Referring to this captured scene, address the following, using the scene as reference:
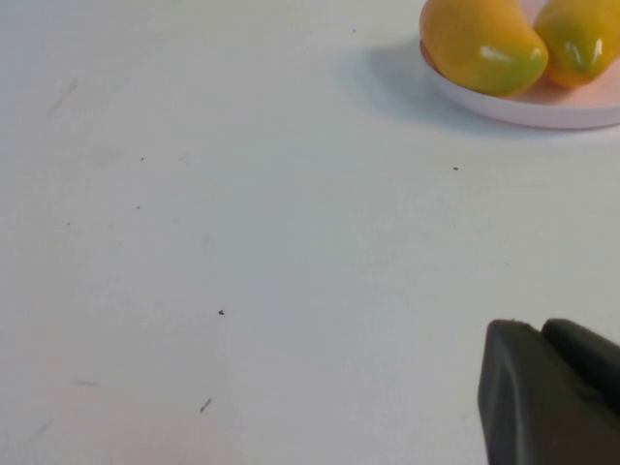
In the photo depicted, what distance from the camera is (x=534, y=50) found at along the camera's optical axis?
1.130 ft

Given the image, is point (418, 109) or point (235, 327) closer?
point (235, 327)

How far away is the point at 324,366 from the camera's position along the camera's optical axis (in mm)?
225

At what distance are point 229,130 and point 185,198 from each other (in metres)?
0.067

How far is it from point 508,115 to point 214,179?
0.172m

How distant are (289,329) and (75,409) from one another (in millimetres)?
87

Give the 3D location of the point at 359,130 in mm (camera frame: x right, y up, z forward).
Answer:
(31, 64, 342)

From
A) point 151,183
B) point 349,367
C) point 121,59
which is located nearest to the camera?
point 349,367

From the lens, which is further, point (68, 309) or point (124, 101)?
point (124, 101)

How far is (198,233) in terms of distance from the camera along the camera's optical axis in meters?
0.290

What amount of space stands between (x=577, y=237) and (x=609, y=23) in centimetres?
17.2

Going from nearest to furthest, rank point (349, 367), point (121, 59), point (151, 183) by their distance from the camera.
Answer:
point (349, 367)
point (151, 183)
point (121, 59)

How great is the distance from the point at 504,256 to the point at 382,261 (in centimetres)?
5.3

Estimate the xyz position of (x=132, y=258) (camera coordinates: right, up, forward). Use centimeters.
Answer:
(-8.4, -0.9, 28.2)

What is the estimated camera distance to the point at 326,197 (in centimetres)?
30.1

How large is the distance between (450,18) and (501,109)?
0.070 meters

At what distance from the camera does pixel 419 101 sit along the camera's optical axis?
35.9 cm

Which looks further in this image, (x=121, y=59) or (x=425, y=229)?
(x=121, y=59)

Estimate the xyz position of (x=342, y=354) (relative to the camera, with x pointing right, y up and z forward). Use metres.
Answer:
(0.014, -0.044, 0.228)

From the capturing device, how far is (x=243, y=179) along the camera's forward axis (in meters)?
0.319

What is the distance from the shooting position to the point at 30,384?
23.4 centimetres

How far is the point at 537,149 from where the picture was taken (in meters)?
0.310

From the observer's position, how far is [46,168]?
348mm
